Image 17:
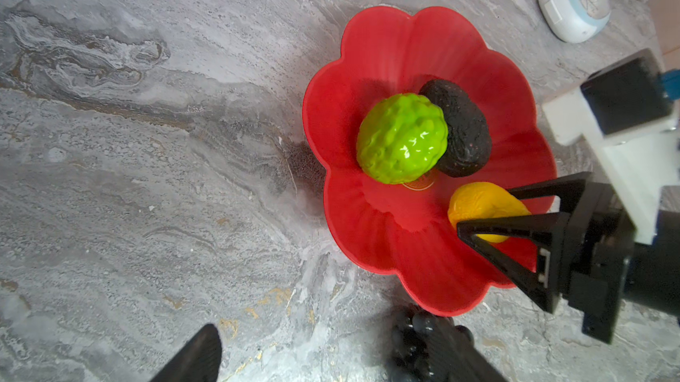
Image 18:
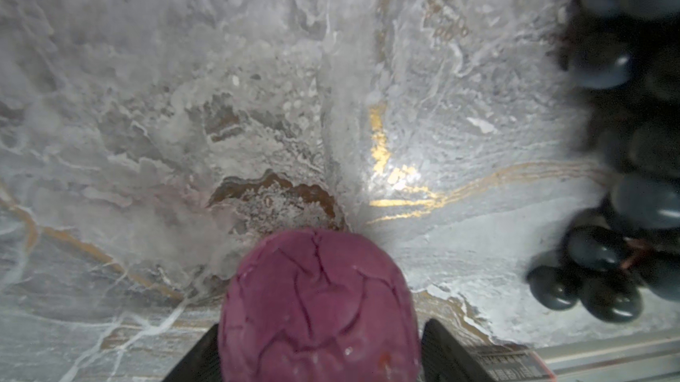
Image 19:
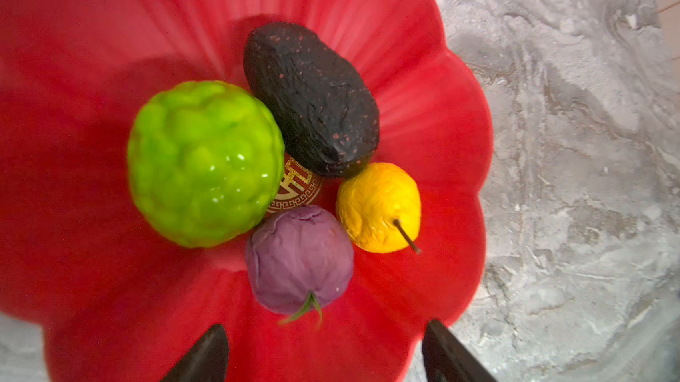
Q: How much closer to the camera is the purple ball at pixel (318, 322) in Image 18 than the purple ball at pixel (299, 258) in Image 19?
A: 2.3 inches
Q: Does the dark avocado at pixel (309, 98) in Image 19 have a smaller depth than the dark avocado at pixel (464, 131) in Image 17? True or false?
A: true
